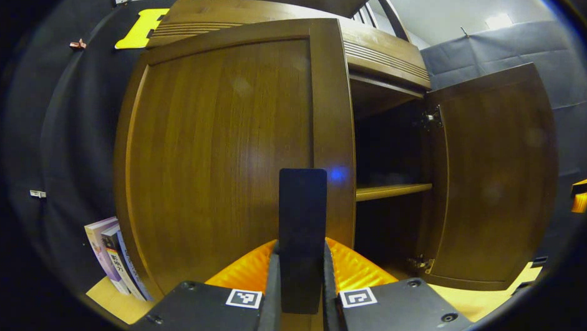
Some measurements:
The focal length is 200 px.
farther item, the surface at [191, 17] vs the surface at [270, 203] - The surface at [191, 17].
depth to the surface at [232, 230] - 172 mm.
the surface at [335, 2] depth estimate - 543 mm.
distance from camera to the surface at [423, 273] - 364 mm.
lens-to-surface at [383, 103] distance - 440 mm.
